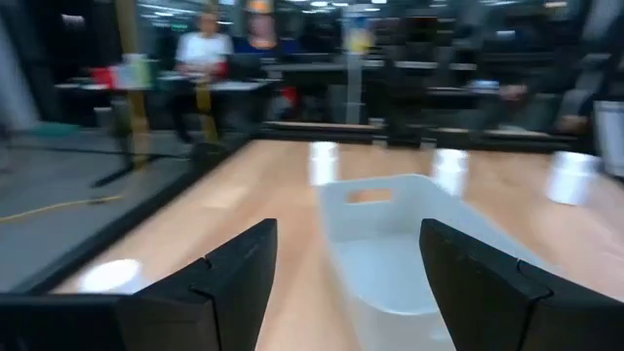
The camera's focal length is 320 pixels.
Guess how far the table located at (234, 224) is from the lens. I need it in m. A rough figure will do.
0.44m.
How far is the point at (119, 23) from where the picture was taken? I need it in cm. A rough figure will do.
279cm.
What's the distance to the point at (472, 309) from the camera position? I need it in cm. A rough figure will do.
8cm.
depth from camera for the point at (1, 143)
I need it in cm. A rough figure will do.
367cm.
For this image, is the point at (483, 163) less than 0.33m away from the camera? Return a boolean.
False
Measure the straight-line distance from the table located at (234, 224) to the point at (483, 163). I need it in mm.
493mm.
